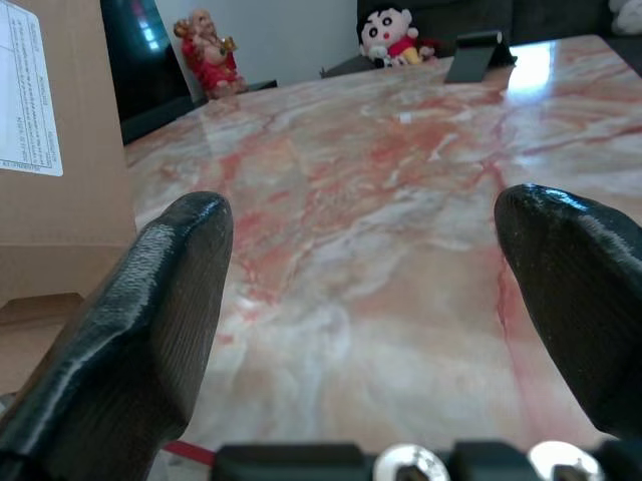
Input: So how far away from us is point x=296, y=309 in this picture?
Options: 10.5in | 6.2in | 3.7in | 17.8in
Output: 10.5in
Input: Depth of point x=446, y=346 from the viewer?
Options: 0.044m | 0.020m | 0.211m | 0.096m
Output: 0.211m
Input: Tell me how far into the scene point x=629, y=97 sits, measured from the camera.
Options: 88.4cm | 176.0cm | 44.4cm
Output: 44.4cm
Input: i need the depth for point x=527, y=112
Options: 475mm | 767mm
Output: 475mm
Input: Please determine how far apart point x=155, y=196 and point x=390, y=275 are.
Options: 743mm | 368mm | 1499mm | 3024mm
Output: 368mm
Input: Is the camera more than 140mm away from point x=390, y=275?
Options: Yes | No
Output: Yes
